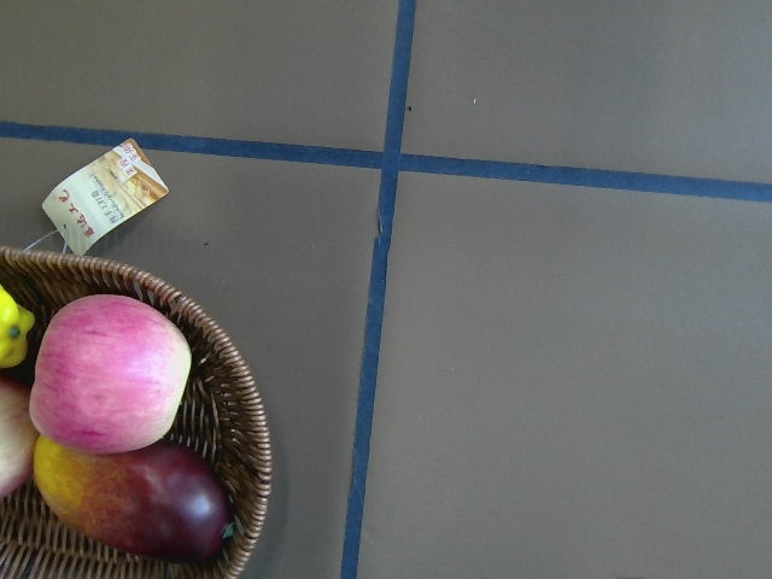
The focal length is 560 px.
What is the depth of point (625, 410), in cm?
33.0
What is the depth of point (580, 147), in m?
0.322
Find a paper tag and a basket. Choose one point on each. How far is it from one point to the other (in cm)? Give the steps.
Paper tag: pixel (118, 183), depth ~ 34.6 cm
Basket: pixel (221, 421), depth ~ 34.6 cm
Gap across the image ~ 16.1 cm
Depth gap = 34.6 - 34.6 = 0.0 cm
Straight-line distance = sqrt(gap across the image**2 + depth gap**2) = sqrt(16.1**2 + 0.0**2) = 16.1 cm
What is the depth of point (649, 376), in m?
0.327
